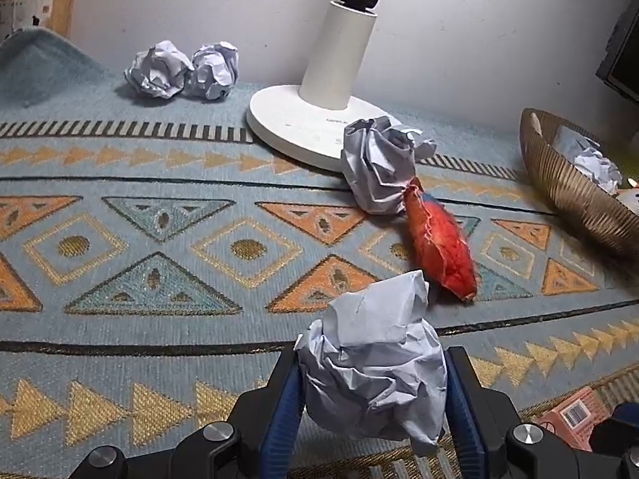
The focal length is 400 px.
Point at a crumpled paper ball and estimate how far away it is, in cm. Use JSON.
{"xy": [375, 366], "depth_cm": 10.2}
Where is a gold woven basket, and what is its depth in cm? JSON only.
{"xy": [602, 217], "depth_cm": 31.4}
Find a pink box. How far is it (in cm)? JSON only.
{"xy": [573, 408], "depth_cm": 17.2}
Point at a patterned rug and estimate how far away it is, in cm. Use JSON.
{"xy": [50, 275], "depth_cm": 15.0}
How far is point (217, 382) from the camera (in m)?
0.150
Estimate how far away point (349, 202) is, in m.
0.282
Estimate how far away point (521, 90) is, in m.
0.499
